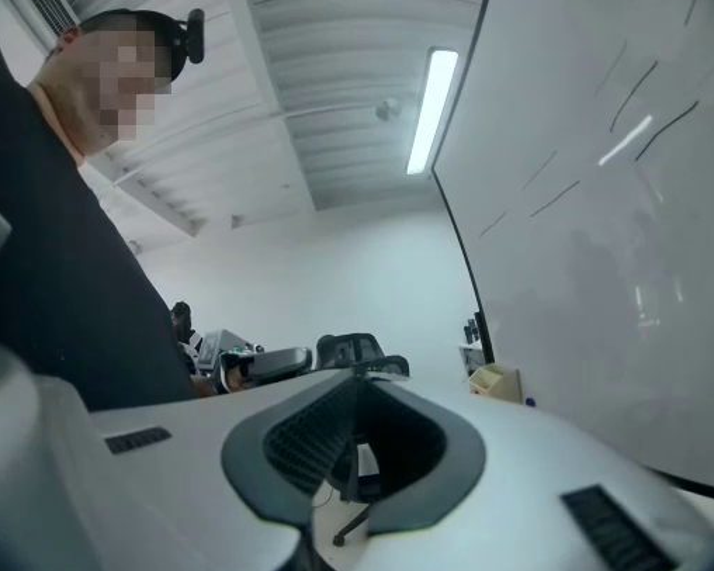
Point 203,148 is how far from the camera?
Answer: 5.1 feet
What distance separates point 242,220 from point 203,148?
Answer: 4.6 feet
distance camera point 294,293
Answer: 8.5 feet
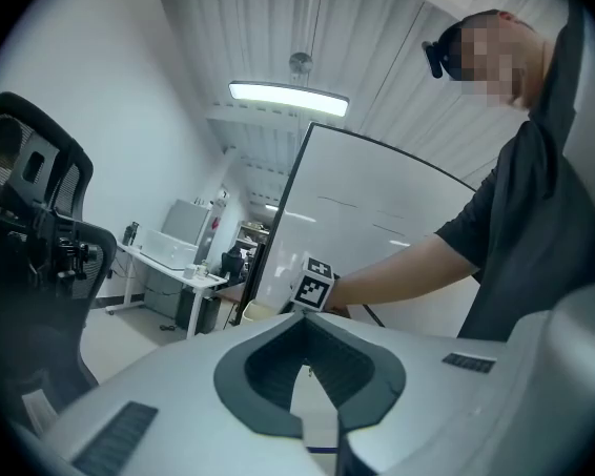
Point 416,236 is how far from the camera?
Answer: 1.7 feet
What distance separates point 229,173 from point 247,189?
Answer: 3.2 feet
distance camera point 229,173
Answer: 8.5 feet
